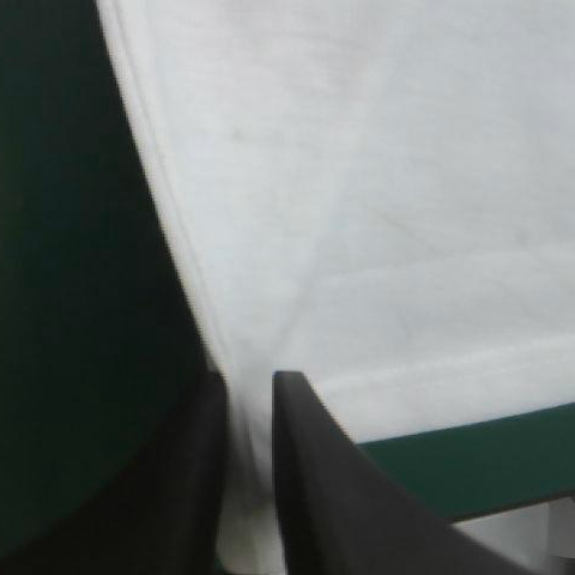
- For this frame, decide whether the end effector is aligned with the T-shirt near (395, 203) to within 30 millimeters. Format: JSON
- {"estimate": false}
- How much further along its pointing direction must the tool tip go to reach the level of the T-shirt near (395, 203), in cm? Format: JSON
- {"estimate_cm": 5}
